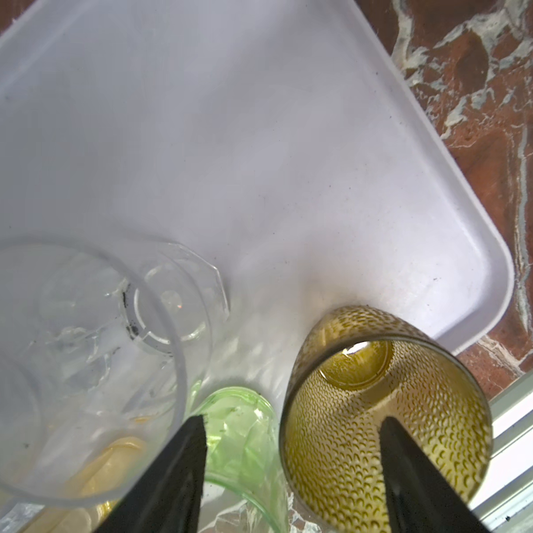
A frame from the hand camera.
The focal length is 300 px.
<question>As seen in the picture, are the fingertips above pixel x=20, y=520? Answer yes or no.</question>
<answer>Yes</answer>
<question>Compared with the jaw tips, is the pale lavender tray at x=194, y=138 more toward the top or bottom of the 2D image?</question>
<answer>Top</answer>
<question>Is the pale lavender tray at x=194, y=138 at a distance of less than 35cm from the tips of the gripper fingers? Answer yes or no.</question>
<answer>Yes</answer>
